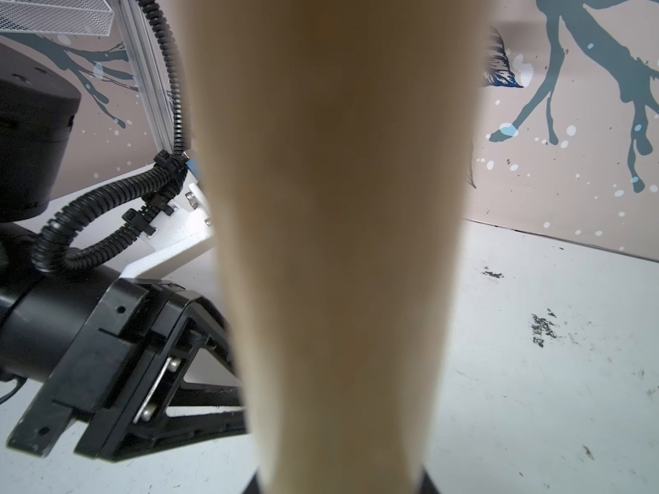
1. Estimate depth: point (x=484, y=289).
0.372 m from the camera.
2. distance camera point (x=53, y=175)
Roughly 0.138 m from the viewpoint.
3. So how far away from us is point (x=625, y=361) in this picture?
Estimated at 0.288 m.
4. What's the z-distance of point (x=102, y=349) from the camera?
Looks like 0.116 m.
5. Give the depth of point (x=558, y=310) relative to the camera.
Estimated at 0.343 m.
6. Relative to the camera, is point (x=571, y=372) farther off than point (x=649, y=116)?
No
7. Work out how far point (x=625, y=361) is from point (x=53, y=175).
Roughly 0.499 m.
